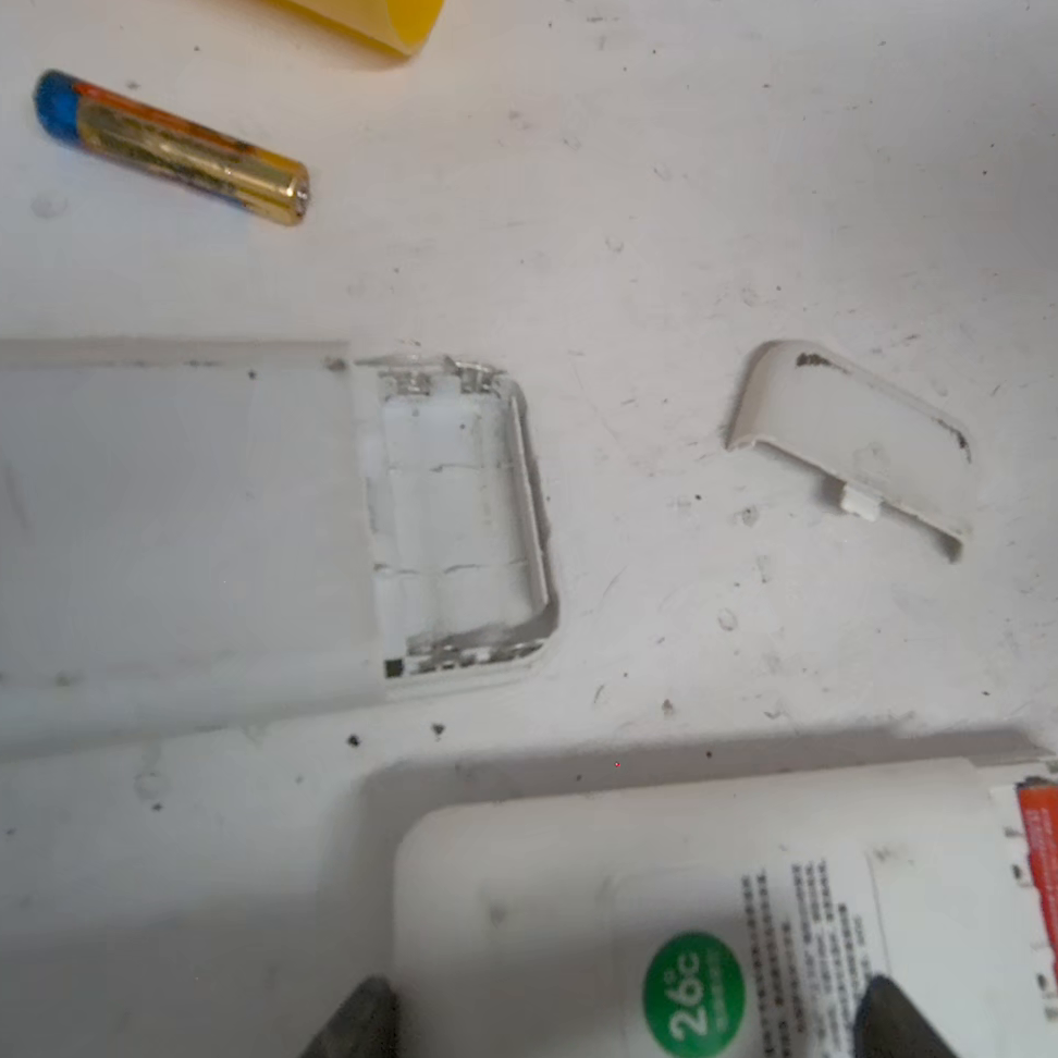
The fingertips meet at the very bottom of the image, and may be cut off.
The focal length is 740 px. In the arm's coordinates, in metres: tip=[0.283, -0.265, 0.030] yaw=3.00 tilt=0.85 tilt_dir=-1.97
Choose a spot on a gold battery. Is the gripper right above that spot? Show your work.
Gold battery: pixel (173, 146)
Where the gripper would land: (610, 1010)
Gap right in the image ≈ -0.077 m
Gap up in the image ≈ 0.126 m
Image right, in the arm's axes = (cos(yaw), sin(yaw)) = (cos(3.00), sin(3.00)) = (-0.990, 0.141)
Image up, in the arm's axes = (-sin(yaw), cos(yaw)) = (-0.141, -0.990)
Move = gap right × image right + gap up × image up = -0.077 × (-0.990, 0.141) + 0.126 × (-0.141, -0.990) = (0.058, -0.136) m
Goal = tip + move = (0.283, -0.265) + (0.058, -0.136) = (0.341, -0.401) m
Length of the move = √(0.058² + (-0.136)²) = 0.148 m
Lined up (within 0.02 m)? 0.148 ≥ 0.02, so no
